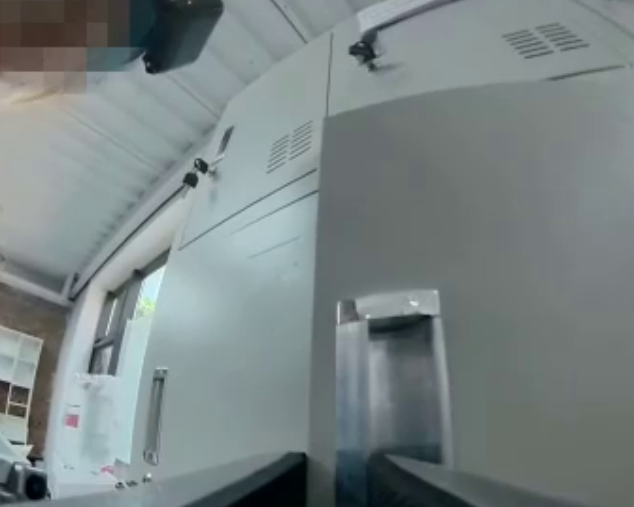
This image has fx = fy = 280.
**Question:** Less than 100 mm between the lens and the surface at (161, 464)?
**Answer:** No

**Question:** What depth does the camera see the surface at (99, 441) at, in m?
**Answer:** Roughly 0.940 m

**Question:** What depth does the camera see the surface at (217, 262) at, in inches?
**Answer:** Roughly 12.7 in

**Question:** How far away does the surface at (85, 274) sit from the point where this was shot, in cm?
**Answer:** Roughly 324.8 cm

